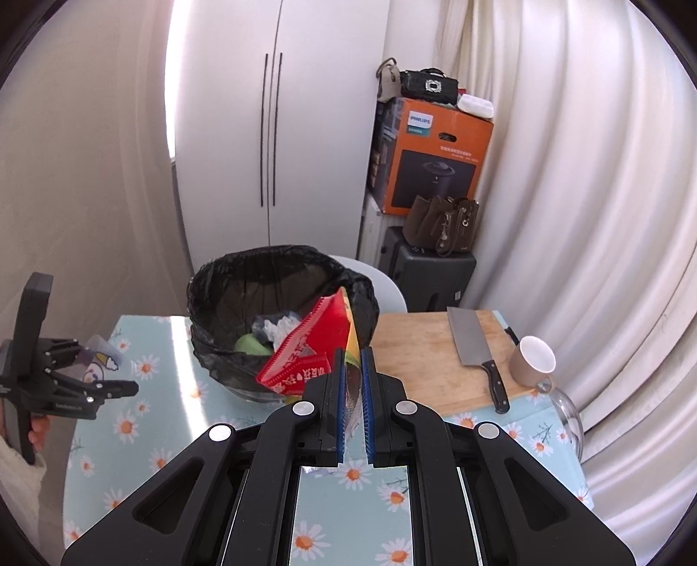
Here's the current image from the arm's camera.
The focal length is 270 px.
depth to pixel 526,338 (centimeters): 46.3
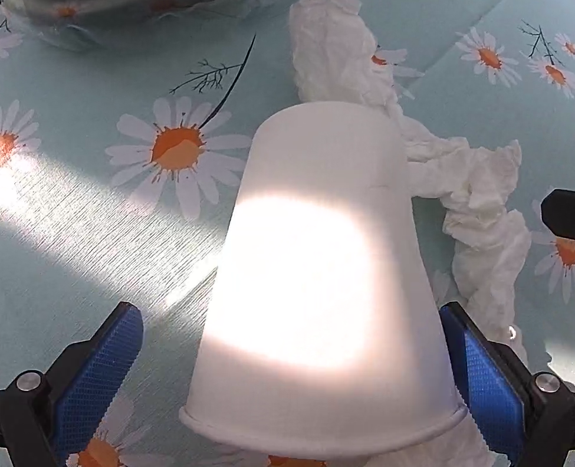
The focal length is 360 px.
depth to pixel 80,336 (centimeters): 11.8
